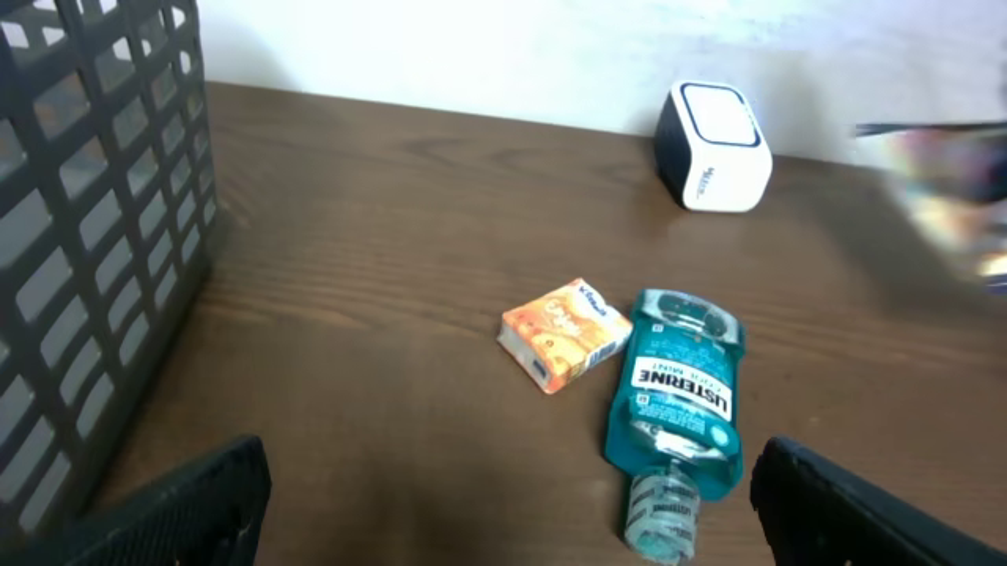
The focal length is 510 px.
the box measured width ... 73 mm
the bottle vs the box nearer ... the bottle
